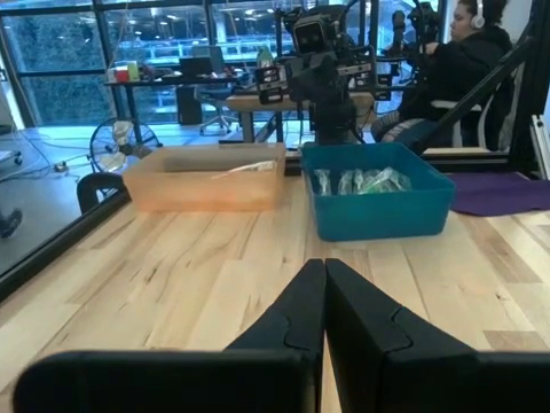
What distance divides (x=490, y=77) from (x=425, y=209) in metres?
0.359

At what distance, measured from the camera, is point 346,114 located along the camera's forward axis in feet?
2.244

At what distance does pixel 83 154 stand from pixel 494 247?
14.421 feet

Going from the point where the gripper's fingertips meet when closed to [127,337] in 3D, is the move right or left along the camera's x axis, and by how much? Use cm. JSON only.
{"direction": "left", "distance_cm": 15.2}

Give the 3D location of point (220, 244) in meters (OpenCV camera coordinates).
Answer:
(-0.072, 0.052, 0.506)

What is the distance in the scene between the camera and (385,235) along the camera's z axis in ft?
1.575

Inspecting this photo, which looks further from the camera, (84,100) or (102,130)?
(84,100)

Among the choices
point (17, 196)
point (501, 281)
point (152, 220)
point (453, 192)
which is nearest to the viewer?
point (501, 281)

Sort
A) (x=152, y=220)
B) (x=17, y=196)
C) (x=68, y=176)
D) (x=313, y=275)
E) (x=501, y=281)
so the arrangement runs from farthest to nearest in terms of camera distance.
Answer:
(x=68, y=176), (x=17, y=196), (x=152, y=220), (x=501, y=281), (x=313, y=275)

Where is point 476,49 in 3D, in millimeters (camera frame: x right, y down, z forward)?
(1087, -846, 1941)

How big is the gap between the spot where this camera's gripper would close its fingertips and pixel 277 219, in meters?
0.456

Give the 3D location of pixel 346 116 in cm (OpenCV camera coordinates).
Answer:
(13.4, -16.7, 68.6)

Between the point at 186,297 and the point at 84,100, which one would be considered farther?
the point at 84,100

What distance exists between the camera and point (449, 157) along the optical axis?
738 millimetres

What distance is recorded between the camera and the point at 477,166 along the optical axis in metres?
0.699

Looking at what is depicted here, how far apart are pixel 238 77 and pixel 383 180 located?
3.985m

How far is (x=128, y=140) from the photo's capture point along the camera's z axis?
343.5cm

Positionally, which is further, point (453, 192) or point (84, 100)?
point (84, 100)

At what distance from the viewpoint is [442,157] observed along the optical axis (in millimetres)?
740

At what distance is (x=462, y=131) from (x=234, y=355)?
2.262 metres

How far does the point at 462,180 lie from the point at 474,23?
1835 mm

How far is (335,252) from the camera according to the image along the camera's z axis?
466mm

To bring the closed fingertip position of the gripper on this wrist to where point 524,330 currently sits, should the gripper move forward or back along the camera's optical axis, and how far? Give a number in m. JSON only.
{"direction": "forward", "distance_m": 0.207}

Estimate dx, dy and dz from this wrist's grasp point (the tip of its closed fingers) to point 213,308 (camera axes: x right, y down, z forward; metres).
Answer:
(-0.078, 0.083, 0.272)

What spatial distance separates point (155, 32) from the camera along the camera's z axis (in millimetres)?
4309

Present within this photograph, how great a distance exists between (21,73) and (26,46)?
0.335 m

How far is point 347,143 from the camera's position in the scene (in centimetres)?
72.4
